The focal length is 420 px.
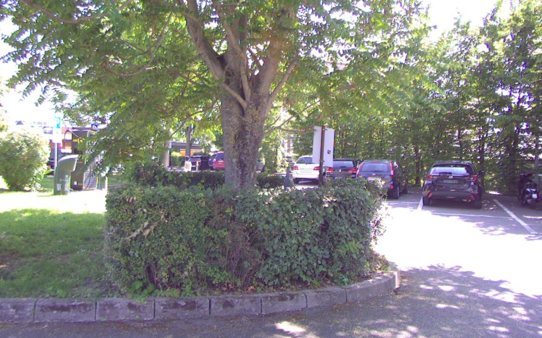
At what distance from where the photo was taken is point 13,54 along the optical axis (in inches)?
283

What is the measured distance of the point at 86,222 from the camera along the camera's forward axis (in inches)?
288

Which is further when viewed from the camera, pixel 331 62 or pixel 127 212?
pixel 331 62

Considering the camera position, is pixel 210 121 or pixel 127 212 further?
pixel 210 121

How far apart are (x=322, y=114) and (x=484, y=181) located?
523 inches

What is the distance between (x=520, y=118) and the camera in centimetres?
1531

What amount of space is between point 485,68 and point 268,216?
14883mm

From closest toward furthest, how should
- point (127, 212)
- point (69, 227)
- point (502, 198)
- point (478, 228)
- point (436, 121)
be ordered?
point (127, 212) → point (69, 227) → point (478, 228) → point (502, 198) → point (436, 121)

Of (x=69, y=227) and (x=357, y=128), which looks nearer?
(x=69, y=227)

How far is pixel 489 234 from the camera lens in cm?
926

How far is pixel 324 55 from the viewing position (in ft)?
17.9

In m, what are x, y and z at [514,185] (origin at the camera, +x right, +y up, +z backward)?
(8.31, -0.53, -15.49)

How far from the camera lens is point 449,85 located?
19.5 metres

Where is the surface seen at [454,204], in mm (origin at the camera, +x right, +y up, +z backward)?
(5790, -1095, -14109)

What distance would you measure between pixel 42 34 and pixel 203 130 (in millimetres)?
5979

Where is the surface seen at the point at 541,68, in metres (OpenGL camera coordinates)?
(8.16, 2.97, -13.64)

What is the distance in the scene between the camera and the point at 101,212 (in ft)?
12.0

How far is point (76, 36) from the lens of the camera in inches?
156

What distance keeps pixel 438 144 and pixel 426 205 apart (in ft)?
20.6

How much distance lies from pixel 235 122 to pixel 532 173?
14.1 metres

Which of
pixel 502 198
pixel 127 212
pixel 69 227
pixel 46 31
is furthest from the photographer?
pixel 502 198

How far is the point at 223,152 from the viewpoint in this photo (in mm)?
6603

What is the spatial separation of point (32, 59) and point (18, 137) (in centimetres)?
707
